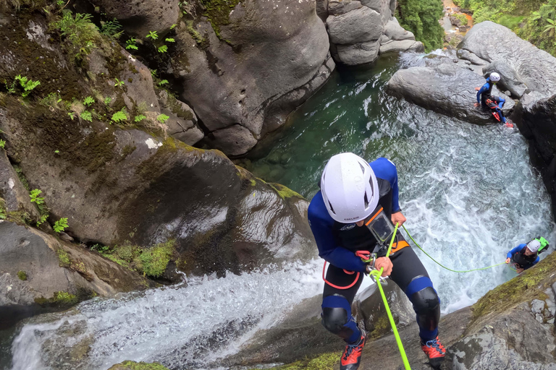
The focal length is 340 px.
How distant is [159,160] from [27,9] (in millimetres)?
2967

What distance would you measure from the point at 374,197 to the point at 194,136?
6.96 m

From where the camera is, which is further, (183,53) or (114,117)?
(183,53)

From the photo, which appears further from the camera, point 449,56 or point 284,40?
point 449,56

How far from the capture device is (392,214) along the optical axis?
3.57 metres

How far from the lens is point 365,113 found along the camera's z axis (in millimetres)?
11133

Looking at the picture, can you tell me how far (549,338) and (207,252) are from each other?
4853 millimetres

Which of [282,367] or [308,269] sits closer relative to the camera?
[282,367]

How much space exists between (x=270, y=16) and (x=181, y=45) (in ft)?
7.86

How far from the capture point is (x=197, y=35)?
8289mm

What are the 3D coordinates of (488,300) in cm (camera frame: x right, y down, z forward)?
(241, 132, 394)

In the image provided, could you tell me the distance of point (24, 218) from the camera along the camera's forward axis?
4535 millimetres

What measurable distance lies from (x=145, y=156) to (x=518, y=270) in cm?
714

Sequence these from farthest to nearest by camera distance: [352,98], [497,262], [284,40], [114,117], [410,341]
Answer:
[352,98] → [284,40] → [497,262] → [114,117] → [410,341]

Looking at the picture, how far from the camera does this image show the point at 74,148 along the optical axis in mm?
5402

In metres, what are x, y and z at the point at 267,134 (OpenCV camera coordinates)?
(-0.33, -1.59, 10.90)

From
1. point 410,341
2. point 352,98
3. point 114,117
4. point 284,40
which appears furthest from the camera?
point 352,98

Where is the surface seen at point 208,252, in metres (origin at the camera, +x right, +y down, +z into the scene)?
(-1.26, 1.22, 6.21)

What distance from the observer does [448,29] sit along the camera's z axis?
80.7 feet

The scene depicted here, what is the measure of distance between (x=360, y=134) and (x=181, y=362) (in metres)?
8.11

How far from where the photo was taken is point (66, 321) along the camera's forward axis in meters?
4.23

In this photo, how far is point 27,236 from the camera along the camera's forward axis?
423 cm

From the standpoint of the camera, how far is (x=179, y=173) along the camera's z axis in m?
5.88
